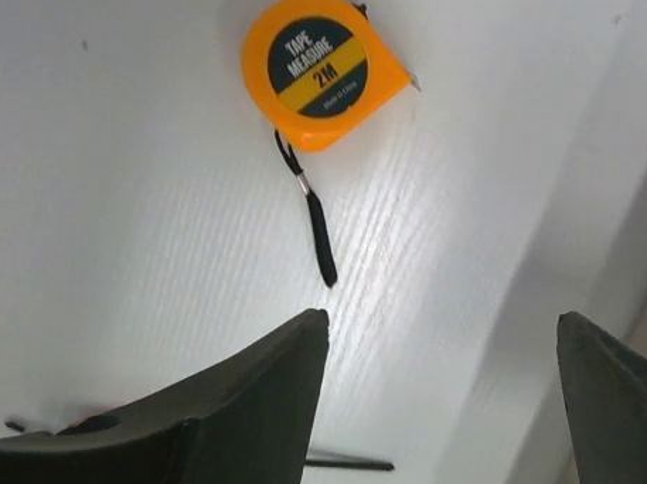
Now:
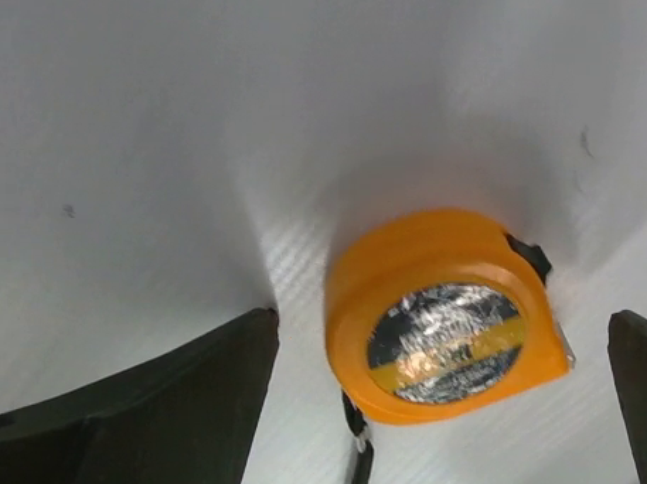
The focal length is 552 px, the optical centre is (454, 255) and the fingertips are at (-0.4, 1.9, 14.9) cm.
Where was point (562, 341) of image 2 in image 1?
[400, 63]
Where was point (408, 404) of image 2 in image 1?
[312, 120]
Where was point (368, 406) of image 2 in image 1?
[290, 134]
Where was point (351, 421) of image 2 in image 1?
[290, 163]
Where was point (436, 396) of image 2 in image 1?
[328, 111]
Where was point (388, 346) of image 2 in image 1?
[282, 73]
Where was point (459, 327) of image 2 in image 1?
[320, 52]
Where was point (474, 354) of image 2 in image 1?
[338, 71]
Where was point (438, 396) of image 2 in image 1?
[329, 111]
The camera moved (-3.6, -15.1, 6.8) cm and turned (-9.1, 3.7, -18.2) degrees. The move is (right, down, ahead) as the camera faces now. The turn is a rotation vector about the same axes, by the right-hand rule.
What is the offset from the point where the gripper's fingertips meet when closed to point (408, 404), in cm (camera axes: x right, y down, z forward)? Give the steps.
In image 1: (312, 120)
Lens distortion: small
With the camera's turn undone = (312, 120) rotated by (9.1, -3.7, 18.2) degrees = (332, -27)
Disparity in y = -27 - 404 = -431 px
Pixels from centre = -27 - 255 = -282 px
Depth = (focal length * move down - pixels from centre * move ahead) / disparity = (552 * (-15.1) - (-282) * 6.8) / (-431) = (-8335.2 - (-1917.6)) / (-431) = -6417.6 / (-431) = 14.9 cm
Right of the camera = (x - centre x) * depth / focal length = (408 - 454) * 14.9 / 552 = -1.2 cm
Down from the camera = (y - centre y) * depth / focal length = (404 - 255) * 14.9 / 552 = 4.0 cm
Offset = (right, down, depth) - fingertips = (-1.2, 4.0, 14.9) - (-0.4, 1.9, 14.9) = (-0.8, 2.1, 0.0) cm
Between the fingers? maybe
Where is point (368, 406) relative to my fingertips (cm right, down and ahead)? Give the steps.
In image 1: (290, 134)
Lens distortion: small
With the camera's turn undone = (290, 134) rotated by (9.1, -3.7, 18.2) degrees = (305, -20)
Disparity in y = -20 - 406 = -426 px
Pixels from centre = -20 - 255 = -275 px
Depth = (focal length * move down - pixels from centre * move ahead) / disparity = (552 * (-15.1) - (-275) * 6.8) / (-426) = (-8335.2 - (-1870)) / (-426) = -6465.2 / (-426) = 15.2 cm
Right of the camera = (x - centre x) * depth / focal length = (368 - 454) * 15.2 / 552 = -2.4 cm
Down from the camera = (y - centre y) * depth / focal length = (406 - 255) * 15.2 / 552 = 4.2 cm
Offset = (right, down, depth) - fingertips = (-2.4, 4.2, 15.2) - (-0.4, 1.9, 14.9) = (-2.0, 2.3, 0.3) cm
Between the fingers? maybe
